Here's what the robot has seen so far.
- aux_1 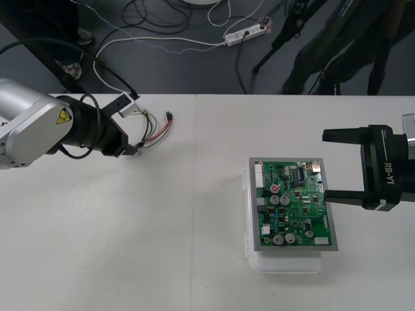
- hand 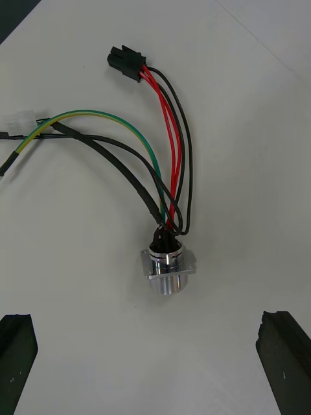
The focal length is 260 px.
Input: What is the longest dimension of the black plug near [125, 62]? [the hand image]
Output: 25 millimetres
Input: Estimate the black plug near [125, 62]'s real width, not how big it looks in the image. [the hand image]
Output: 17 millimetres
